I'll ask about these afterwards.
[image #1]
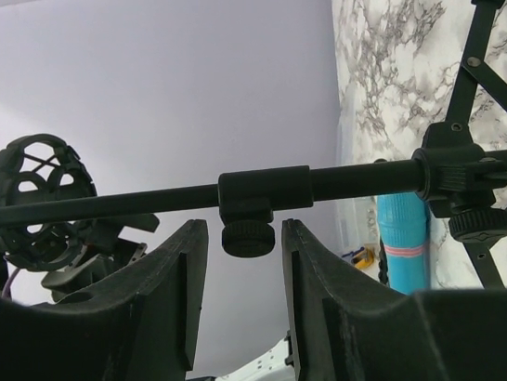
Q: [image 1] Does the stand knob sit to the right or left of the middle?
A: right
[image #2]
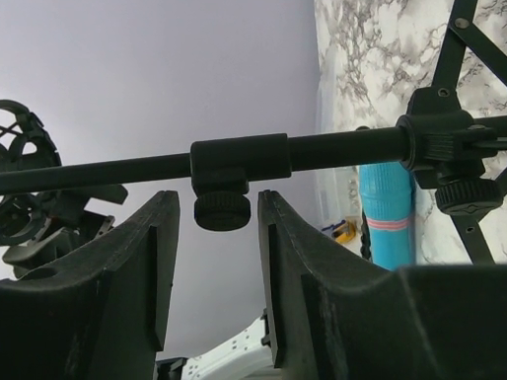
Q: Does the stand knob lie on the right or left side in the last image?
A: right
